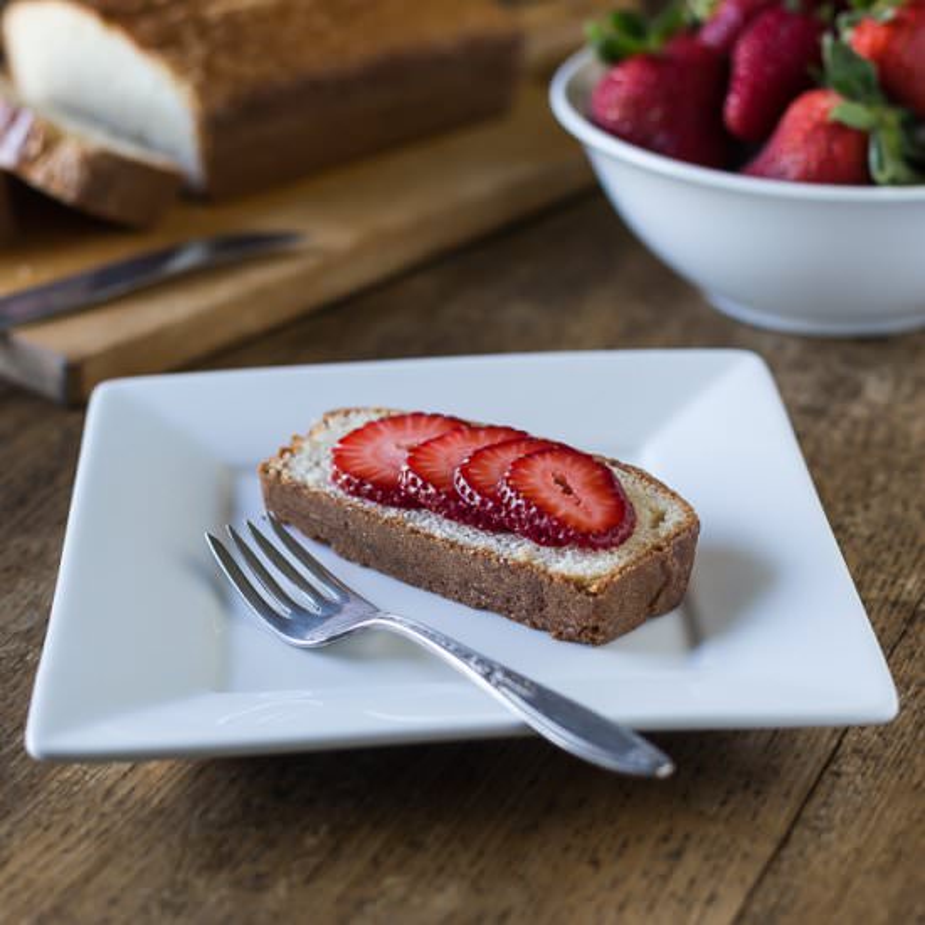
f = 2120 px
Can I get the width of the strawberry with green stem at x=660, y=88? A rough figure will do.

Around 4 centimetres

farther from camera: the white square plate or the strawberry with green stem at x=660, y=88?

The strawberry with green stem

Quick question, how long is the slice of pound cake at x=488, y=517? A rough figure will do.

Around 10 centimetres

